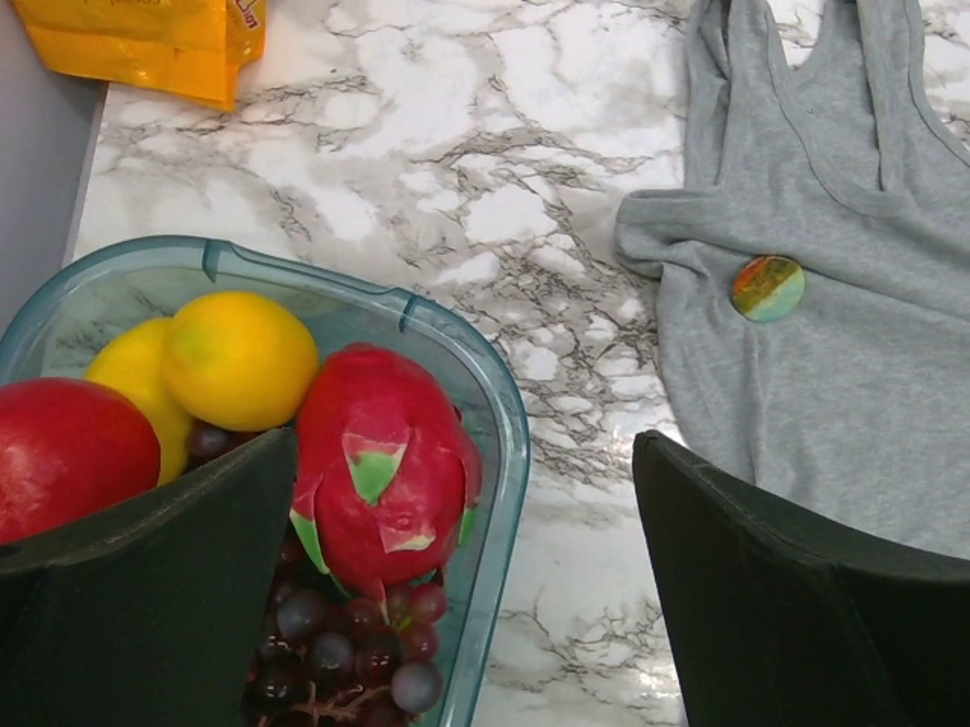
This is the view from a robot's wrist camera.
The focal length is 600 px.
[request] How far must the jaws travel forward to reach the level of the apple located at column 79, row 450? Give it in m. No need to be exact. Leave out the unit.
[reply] 0.04
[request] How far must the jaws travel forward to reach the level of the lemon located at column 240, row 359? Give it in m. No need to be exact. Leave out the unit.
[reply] 0.09
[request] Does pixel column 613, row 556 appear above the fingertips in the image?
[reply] no
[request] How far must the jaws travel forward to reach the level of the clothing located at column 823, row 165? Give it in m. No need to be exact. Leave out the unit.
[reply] 0.28
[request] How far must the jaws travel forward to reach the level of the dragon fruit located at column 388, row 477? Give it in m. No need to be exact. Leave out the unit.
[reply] 0.05
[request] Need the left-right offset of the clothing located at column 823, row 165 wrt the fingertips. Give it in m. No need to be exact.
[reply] 0.23 right
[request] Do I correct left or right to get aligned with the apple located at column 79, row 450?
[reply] left
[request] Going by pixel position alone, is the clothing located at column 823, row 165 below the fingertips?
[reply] no
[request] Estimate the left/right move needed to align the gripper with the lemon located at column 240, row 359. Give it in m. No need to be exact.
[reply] 0.10 left
